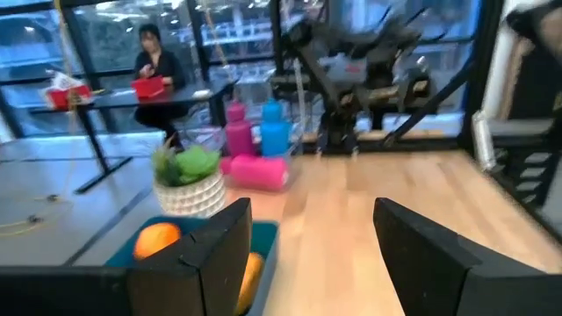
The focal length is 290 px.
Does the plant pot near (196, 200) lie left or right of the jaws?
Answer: left
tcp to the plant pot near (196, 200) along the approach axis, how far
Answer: about 36.3 centimetres
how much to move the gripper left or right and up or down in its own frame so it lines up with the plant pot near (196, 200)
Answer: 17.0 centimetres to the left, then 19.1 centimetres down
